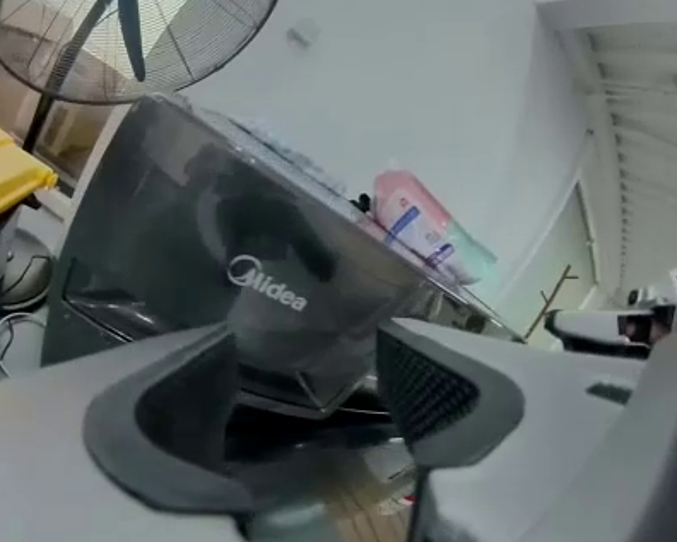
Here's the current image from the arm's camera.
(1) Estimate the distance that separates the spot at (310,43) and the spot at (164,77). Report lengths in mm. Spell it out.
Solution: Five hundred eighteen millimetres.
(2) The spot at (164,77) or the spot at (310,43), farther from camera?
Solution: The spot at (310,43).
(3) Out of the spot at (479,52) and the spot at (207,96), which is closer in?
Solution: The spot at (207,96).
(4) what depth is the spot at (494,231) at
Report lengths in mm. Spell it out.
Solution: One thousand four hundred forty-eight millimetres.
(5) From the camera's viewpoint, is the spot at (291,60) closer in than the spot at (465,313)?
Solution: No.
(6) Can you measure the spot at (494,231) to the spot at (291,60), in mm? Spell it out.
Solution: One thousand four hundred thirty-two millimetres.
